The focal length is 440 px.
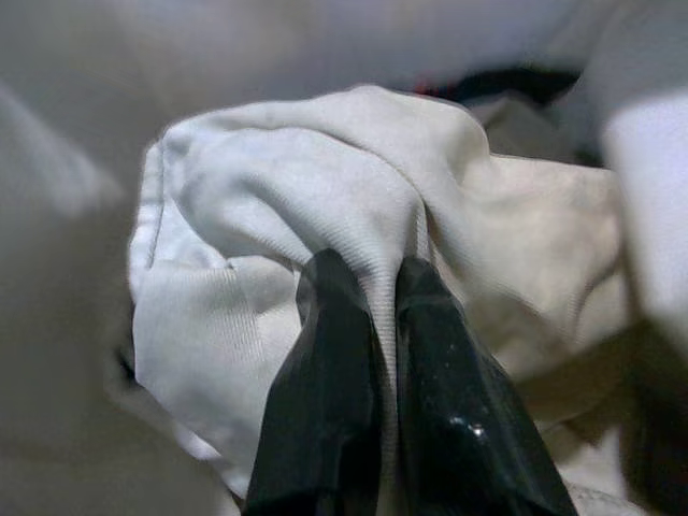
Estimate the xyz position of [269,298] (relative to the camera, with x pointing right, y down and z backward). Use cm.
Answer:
(-1.8, 1.2, -10.9)

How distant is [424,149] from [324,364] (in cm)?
7.5

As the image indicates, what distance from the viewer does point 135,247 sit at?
145mm

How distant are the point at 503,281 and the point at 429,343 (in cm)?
5.3

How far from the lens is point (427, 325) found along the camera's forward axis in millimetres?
71

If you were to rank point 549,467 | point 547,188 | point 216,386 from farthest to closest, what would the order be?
1. point 547,188
2. point 216,386
3. point 549,467

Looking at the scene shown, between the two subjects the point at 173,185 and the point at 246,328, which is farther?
the point at 173,185

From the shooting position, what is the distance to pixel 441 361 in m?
0.065

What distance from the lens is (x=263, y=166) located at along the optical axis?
0.119 m

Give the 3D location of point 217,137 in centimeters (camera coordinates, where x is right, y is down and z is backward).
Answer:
(-4.2, -3.9, -14.7)

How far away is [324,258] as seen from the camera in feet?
0.304

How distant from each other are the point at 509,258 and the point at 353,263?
4.8cm

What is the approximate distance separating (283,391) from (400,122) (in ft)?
0.301

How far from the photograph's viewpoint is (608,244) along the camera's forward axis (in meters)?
0.135

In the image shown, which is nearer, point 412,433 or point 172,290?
point 412,433

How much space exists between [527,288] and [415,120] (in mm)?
59

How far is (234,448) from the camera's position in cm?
10.1

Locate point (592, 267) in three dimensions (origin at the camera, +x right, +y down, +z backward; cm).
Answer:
(7.5, 0.5, -13.1)

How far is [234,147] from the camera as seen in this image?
134 mm

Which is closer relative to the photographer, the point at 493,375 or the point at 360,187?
the point at 493,375

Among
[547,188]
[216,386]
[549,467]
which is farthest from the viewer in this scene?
[547,188]

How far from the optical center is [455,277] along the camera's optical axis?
0.112m

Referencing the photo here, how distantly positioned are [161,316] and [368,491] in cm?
6.9
